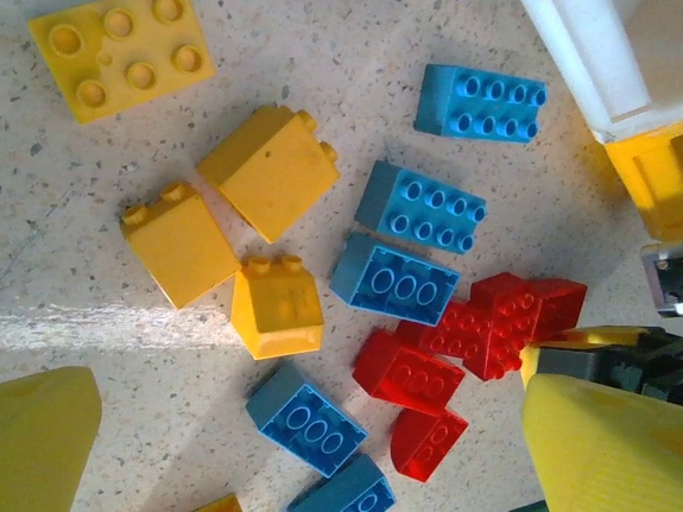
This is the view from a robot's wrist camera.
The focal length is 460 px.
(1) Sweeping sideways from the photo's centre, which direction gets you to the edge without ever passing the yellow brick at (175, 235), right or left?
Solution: right
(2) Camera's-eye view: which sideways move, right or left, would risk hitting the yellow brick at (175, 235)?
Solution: left
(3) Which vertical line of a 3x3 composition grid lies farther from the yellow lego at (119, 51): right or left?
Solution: right
